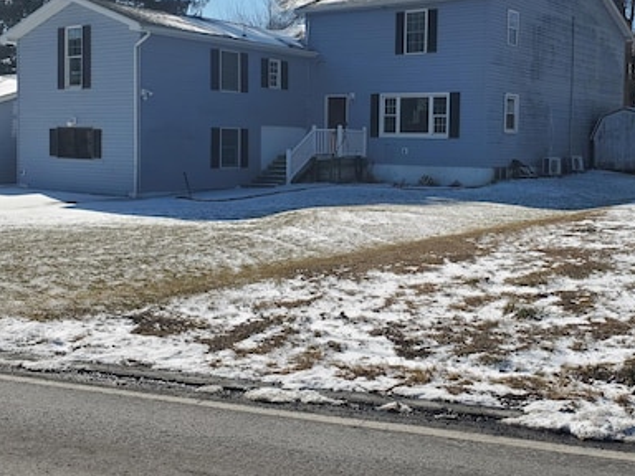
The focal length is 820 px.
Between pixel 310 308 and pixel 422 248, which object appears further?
pixel 422 248

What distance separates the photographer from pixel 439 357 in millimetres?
7233

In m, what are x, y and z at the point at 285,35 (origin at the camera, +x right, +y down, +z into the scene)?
(-1.33, -8.35, 33.56)

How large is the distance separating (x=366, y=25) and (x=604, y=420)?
24381mm

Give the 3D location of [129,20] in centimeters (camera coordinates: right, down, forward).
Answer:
(-549, -640, 2430)

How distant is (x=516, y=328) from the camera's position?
26.2 ft

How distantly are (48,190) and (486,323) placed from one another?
21.6 m

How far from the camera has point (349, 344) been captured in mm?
7762

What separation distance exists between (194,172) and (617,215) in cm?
1444

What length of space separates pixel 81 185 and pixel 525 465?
23.7m

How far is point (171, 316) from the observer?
9170mm

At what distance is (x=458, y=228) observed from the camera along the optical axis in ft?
52.5

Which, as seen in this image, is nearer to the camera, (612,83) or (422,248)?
(422,248)

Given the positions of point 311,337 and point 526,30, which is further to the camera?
point 526,30

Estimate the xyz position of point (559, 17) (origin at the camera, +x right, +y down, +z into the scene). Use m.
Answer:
(8.92, -8.14, 29.14)

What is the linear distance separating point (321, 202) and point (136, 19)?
859cm

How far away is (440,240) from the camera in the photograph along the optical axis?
13727 millimetres

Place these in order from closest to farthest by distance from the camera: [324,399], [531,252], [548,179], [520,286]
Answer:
1. [324,399]
2. [520,286]
3. [531,252]
4. [548,179]

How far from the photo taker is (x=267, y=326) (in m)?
8.54

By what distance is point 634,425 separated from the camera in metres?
5.32

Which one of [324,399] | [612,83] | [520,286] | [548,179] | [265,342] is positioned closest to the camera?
[324,399]

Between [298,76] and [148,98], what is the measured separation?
22.1 feet

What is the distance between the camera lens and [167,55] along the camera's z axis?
25.1m
